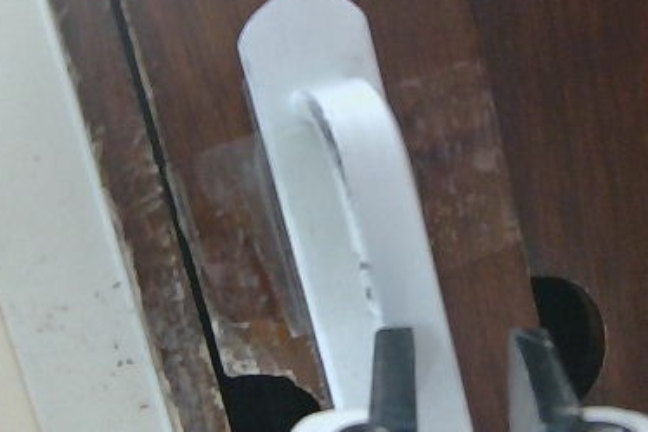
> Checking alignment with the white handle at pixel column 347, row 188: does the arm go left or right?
left
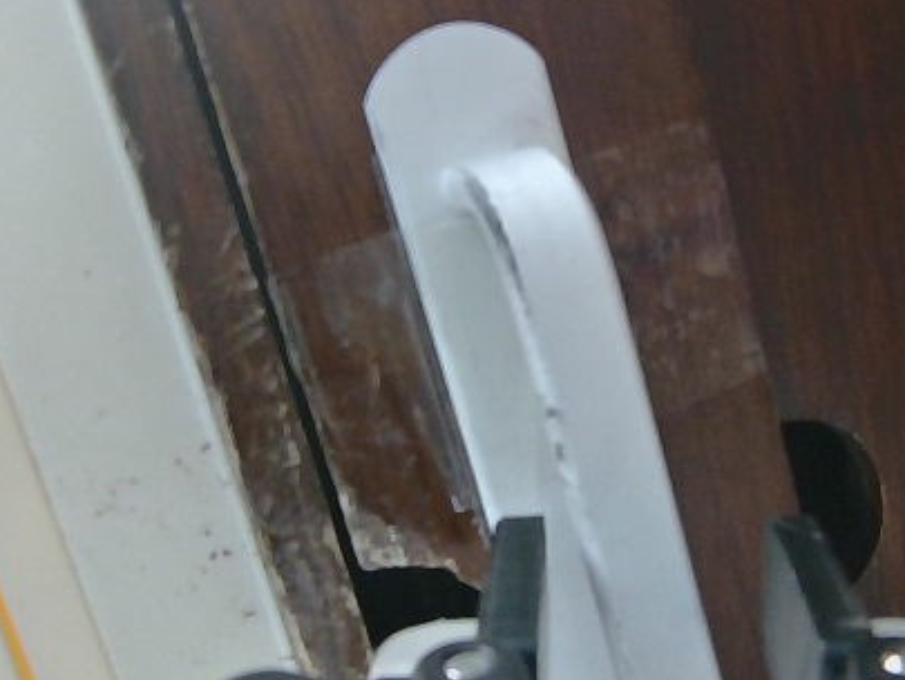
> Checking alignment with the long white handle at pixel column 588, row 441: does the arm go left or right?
left
